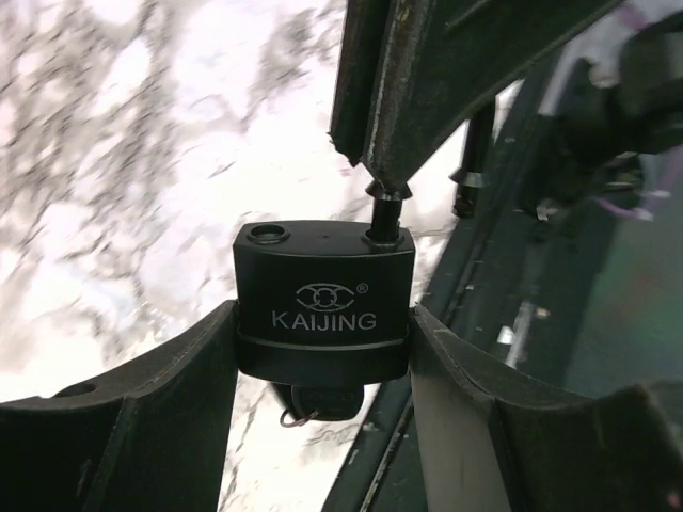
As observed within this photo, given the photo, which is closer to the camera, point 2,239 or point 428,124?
point 428,124

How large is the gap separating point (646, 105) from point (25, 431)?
1.313 feet

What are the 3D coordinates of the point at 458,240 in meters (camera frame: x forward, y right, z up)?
(0.377, 0.103, 0.019)

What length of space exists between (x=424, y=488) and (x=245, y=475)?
0.141 meters

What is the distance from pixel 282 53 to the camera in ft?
1.172

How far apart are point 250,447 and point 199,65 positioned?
0.298m

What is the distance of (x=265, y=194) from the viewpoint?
33.2 cm

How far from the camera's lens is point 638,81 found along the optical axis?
1.041 ft

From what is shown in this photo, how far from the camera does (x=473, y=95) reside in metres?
0.088

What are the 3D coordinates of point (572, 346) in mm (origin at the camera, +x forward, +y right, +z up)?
(390, 215, -80)

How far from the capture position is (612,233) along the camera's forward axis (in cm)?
42.7

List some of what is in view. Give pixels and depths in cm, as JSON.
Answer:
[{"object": "padlock", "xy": [322, 304], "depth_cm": 12.3}, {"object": "shackle", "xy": [386, 219], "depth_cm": 12.1}, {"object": "key", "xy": [321, 403], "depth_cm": 14.4}]

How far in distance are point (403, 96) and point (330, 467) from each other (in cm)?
29.4

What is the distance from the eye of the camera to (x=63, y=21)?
30.9cm

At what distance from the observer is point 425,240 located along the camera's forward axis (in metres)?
0.367

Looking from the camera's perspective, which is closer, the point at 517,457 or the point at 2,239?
the point at 517,457

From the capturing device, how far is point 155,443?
0.258 ft

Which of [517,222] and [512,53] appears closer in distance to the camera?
[512,53]
